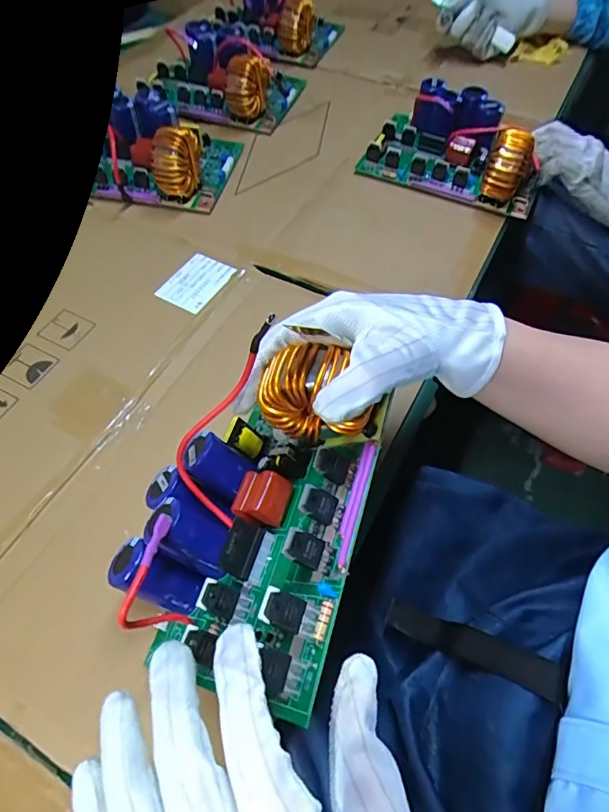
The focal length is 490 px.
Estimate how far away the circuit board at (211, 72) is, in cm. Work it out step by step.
Edge pixels: (170, 33), (298, 97)
True span ≈ 18.4 cm
Apparent span = √((298 − 170)² + (97 − 33)²) = 143 px
Depth = focal length × true span ÷ apparent span = 490 × 18.4 ÷ 143 = 63.0 cm
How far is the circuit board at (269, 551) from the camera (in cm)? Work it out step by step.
Edge pixels: (300, 330), (208, 690)
True span ≈ 21.3 cm
Apparent span = √((300 − 208)² + (690 − 330)²) = 372 px
Depth = focal length × true span ÷ apparent span = 490 × 21.3 ÷ 372 = 28.1 cm
